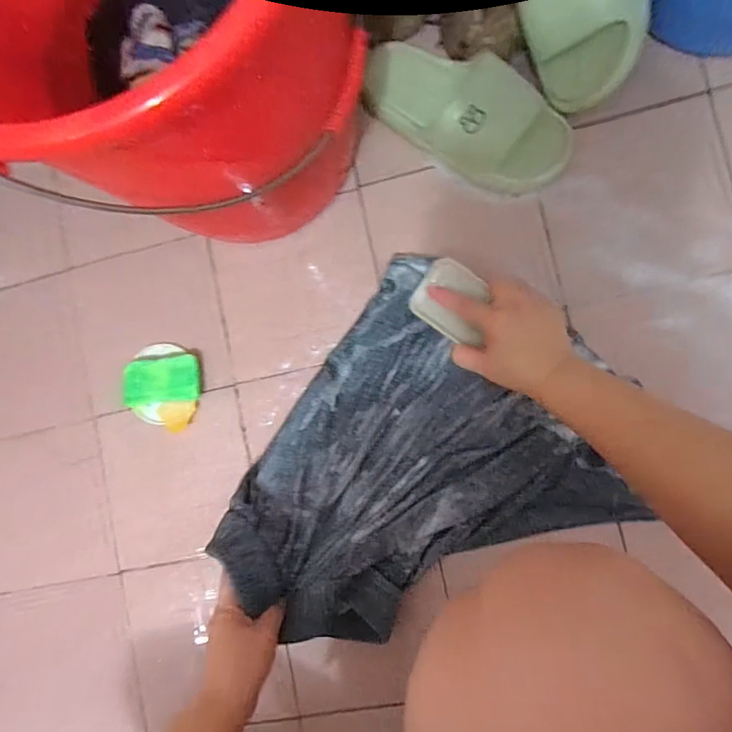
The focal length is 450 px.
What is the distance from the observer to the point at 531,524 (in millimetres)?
499

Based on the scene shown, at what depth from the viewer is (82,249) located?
60.4 centimetres

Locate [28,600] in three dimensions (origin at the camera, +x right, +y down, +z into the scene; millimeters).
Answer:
(-442, 307, 597)

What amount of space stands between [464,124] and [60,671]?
819 mm

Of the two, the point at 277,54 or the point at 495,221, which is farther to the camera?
the point at 495,221

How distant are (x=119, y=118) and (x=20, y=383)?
51.5 cm

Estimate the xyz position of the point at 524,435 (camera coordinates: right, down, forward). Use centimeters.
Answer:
(17.5, 7.7, 50.2)

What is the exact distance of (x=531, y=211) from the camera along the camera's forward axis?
523 mm

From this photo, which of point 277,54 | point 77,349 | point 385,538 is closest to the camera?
point 277,54

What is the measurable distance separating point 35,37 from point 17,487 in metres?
0.53

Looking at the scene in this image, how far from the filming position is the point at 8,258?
621 mm

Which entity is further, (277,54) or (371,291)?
(371,291)

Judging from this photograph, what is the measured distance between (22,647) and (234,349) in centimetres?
47.8

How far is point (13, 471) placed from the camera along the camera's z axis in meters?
0.61

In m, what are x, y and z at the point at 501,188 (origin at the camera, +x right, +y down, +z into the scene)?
(0.155, -0.203, 0.518)

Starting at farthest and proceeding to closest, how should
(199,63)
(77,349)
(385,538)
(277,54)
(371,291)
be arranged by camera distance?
(77,349)
(371,291)
(385,538)
(277,54)
(199,63)

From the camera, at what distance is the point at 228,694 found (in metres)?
0.36

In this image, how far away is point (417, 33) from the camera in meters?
0.55

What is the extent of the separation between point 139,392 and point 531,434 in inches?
18.54

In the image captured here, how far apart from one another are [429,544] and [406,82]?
517mm

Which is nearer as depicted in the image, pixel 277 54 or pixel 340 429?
pixel 277 54

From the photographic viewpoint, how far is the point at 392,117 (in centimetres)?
53.0

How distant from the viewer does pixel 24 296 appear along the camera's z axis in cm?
61.5
